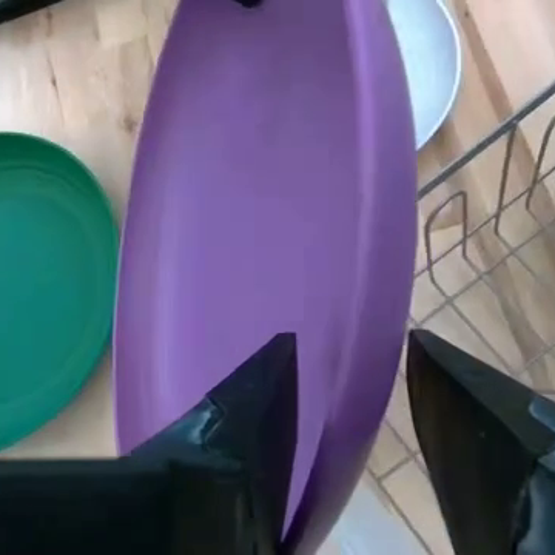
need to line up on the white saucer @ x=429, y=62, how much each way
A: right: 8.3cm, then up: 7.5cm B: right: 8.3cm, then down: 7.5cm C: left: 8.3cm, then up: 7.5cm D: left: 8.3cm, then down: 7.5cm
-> A
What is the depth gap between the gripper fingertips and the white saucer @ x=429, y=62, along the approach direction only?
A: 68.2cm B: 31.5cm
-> B
